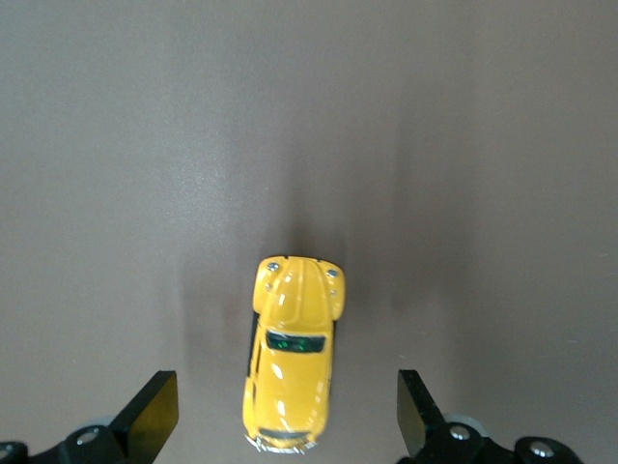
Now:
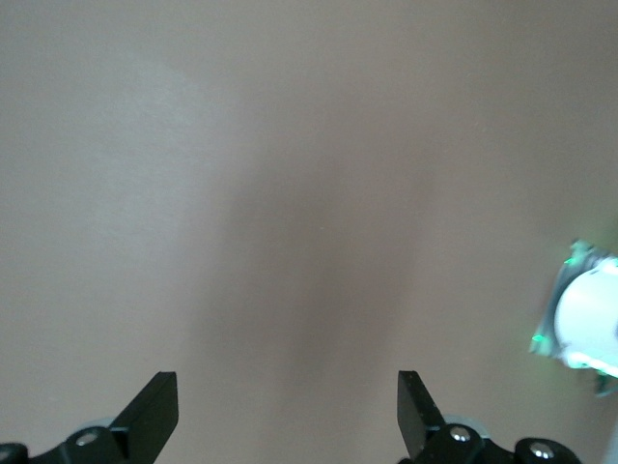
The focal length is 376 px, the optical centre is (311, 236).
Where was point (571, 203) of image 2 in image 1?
out of view
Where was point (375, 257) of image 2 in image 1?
[535, 375]
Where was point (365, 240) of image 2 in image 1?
[504, 348]
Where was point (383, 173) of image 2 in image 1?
[506, 200]
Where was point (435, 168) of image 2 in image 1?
out of view
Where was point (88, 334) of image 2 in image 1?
out of view
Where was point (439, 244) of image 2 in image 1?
out of view
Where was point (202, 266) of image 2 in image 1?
out of view
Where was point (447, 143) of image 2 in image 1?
out of view
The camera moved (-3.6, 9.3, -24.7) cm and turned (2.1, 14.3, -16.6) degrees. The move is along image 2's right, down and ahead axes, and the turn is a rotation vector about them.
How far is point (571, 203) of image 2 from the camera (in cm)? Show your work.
Same point in image 1: out of view, so can't triangulate
Estimated depth ~ 57.7 cm
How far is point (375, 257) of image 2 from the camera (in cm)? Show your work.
Same point in image 1: (535, 375)
Lens distortion: small
Without the rotation = (535, 375) rotated by (-2.1, -14.3, 16.6) degrees = (381, 418)
Shift in y = 418 - 257 = 161 px
Pixels from centre = 418 - 236 = 182 px
Depth = (focal length * move down - pixels from centre * move ahead) / shift = (376 * 9.3 - 182 * (-24.7)) / 161 = (3496.8 - (-4495.4)) / 161 = 7992.2 / 161 = 49.6 cm
